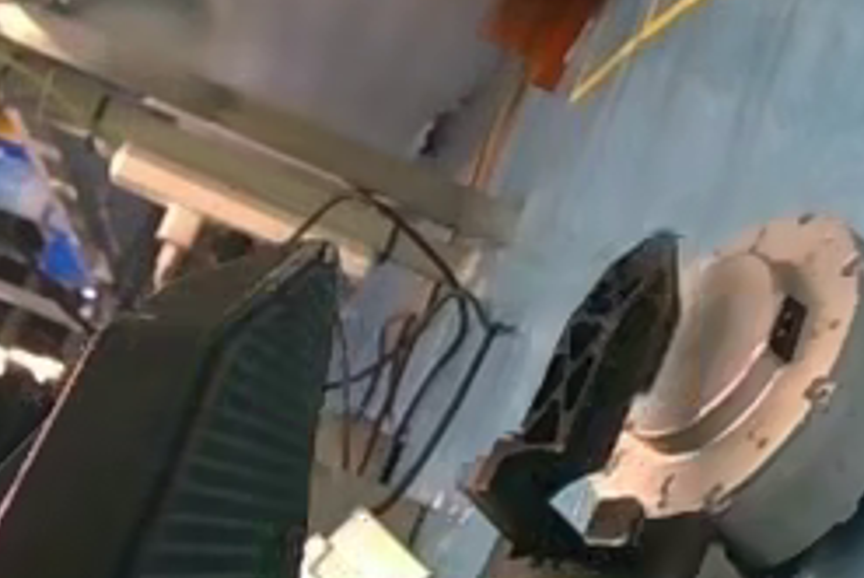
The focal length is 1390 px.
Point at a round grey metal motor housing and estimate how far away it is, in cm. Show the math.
Pixel: (792, 373)
Opposite edges: (714, 516), (856, 231)
Size in pixels = √((856 − 714)² + (516 − 231)²) = 318 px
Physical size ≈ 7.5 cm
Depth = focal length × physical size / size in pixels = 1390 × 7.5 / 318 = 32.8 cm
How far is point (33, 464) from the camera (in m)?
0.070
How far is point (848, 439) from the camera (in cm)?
31.6
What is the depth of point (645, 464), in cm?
34.1
